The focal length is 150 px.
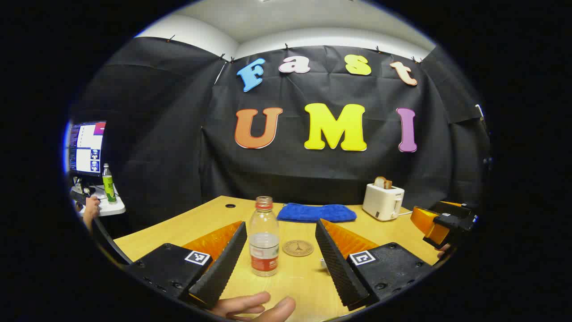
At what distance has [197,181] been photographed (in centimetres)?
74.1

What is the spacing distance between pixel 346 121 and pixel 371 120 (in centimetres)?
13.9

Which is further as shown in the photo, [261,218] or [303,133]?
[303,133]

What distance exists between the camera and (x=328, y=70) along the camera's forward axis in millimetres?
653

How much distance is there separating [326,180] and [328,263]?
1.955 feet

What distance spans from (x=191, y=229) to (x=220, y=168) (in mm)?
490

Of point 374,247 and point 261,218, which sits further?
point 261,218

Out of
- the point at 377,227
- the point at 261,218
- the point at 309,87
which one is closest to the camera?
the point at 261,218

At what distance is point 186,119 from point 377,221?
1.12 metres

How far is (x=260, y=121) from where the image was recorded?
74.1 cm

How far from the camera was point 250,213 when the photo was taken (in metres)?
0.55

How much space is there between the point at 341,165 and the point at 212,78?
1039 mm

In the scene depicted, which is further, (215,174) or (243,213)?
(215,174)

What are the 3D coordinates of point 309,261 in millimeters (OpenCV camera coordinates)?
(57, 268, 257)

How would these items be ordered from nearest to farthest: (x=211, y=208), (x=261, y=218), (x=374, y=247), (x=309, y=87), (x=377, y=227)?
(x=374, y=247)
(x=261, y=218)
(x=377, y=227)
(x=211, y=208)
(x=309, y=87)

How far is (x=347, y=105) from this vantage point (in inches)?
24.81

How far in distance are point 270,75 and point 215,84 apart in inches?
15.76

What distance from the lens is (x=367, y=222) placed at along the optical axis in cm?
44.6

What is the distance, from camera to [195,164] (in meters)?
0.73

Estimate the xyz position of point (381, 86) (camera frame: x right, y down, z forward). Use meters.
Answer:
(0.573, -0.516, 0.582)

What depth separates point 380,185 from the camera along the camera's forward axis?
0.51 metres

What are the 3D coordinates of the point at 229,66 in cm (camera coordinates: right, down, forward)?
(-43.3, -84.0, 78.5)

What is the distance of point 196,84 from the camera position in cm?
64.2
